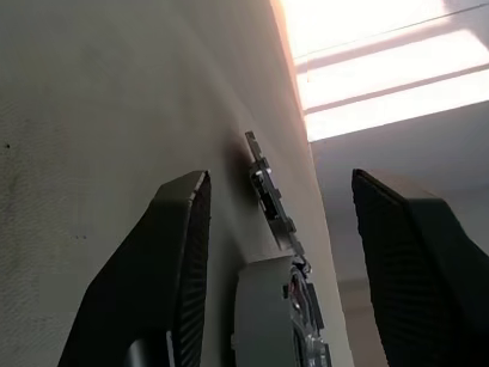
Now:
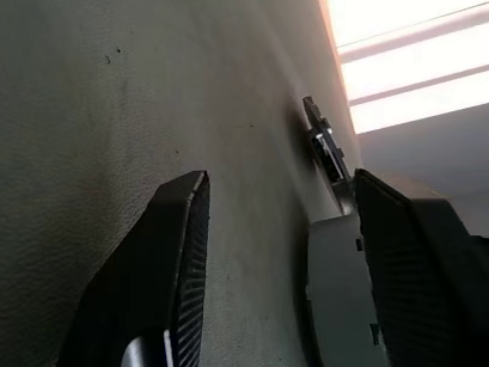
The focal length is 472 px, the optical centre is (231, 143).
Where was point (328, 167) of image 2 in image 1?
[267, 205]
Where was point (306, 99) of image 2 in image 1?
[248, 134]
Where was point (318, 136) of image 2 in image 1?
[258, 173]
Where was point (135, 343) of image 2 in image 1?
on the gripper
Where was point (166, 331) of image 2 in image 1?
on the gripper
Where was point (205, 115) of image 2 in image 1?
[121, 177]
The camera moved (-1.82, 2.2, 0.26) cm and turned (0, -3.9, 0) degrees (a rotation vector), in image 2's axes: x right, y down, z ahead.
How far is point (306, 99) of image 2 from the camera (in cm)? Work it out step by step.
Same point in image 1: (248, 134)
Lens distortion: small
Without the rotation = (248, 134) rotated by (0, 3.9, 0) degrees = (280, 134)
Parallax in y = 134 − 99 = 35 px
Pixels from centre = 134 − 143 = -9 px
Depth = (focal length × move down − pixels from centre × move ahead) / parallax = (472 × 2.2 − (-9) × 0.26) / 35 = (1038.4 − (-2.34)) / 35 = 1040.74 / 35 = 29.7 cm
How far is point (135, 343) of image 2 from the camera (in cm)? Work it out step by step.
Same point in image 1: it moves with the camera, so can't triangulate
Estimated depth ≈ 6.3 cm
